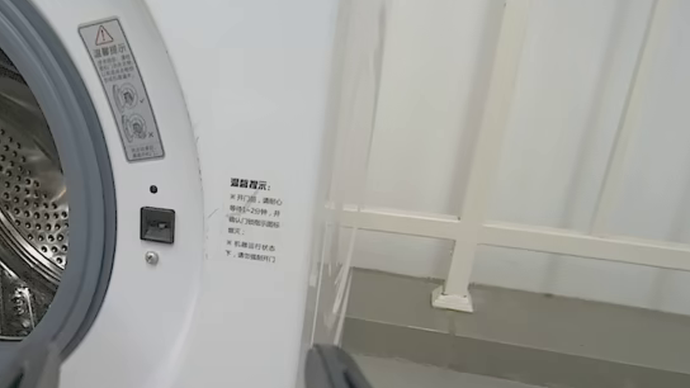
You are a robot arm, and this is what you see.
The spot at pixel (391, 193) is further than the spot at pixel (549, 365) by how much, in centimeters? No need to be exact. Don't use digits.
Twenty-two centimetres.
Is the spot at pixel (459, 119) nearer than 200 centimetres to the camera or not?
Yes.
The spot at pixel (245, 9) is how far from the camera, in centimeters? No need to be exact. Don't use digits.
Thirty-four centimetres.
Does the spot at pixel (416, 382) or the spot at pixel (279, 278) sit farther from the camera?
The spot at pixel (416, 382).
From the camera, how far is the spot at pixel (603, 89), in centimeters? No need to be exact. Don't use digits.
One hundred forty-four centimetres.
